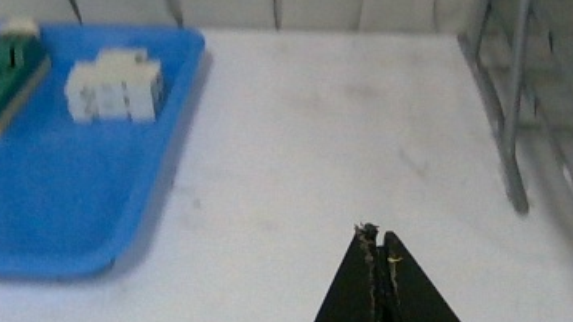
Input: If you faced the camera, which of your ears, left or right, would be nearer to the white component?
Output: Right
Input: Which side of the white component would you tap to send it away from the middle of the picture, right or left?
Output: Right
